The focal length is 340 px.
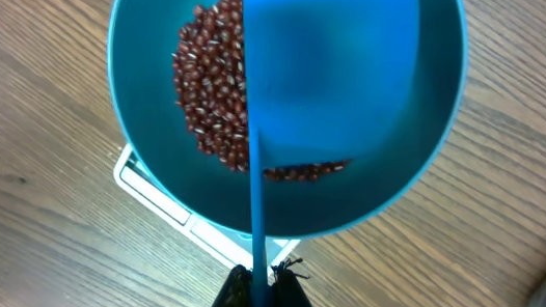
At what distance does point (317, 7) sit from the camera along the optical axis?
0.142 meters

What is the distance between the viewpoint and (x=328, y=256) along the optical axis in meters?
0.276

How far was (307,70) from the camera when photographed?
0.479 ft

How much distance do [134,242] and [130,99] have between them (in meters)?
0.169

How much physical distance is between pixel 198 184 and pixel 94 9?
0.179m

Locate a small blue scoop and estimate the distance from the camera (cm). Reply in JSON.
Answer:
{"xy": [332, 71], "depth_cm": 14.8}

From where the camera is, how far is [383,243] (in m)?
0.267

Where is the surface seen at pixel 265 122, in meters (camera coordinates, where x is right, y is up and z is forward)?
(-0.003, 0.013, 0.141)

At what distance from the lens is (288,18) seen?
0.141m

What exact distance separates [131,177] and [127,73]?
118mm

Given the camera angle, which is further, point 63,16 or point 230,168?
point 63,16

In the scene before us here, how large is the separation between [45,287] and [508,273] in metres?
0.412

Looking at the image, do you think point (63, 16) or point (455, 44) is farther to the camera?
point (63, 16)

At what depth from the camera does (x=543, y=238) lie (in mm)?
249

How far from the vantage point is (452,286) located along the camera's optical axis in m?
0.266

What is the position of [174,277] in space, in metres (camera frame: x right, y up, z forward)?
(-0.088, -0.112, 0.299)

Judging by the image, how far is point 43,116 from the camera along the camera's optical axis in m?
0.289

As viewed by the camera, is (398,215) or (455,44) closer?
(455,44)
